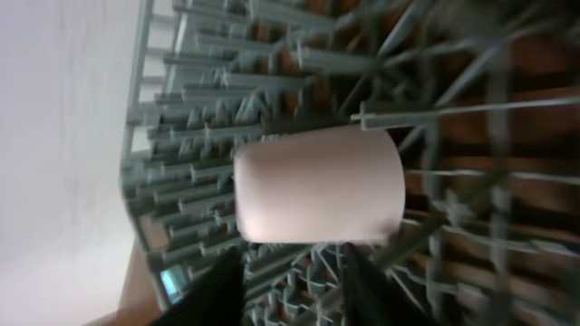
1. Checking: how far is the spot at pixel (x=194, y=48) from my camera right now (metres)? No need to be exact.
0.35 m, roughly.
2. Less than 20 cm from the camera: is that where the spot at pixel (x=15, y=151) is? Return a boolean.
false
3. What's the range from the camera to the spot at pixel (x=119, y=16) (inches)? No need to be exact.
15 in from the camera.
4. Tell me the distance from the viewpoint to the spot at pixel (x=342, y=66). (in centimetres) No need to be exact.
That's 18 cm.
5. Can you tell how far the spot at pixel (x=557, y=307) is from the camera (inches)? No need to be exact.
Estimated at 6 in.
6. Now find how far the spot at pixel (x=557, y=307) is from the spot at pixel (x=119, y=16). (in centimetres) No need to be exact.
Best guess: 51 cm.
